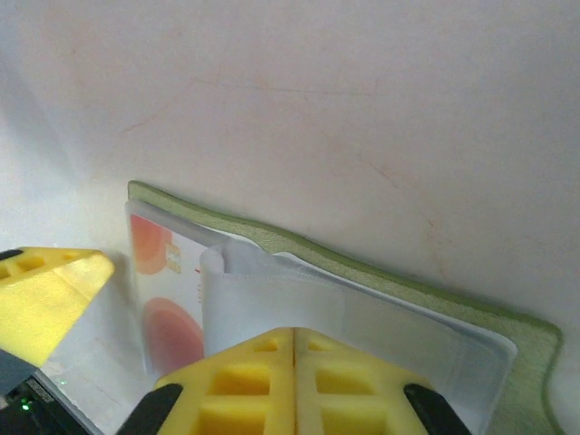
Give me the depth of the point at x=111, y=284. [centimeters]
20.0 cm.
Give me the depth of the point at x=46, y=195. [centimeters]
21.8 cm.
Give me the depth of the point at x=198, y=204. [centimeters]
13.7 cm.
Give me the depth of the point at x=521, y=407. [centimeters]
8.7 cm.
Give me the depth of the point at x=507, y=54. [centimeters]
7.0 cm.
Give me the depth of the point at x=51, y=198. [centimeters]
21.5 cm.
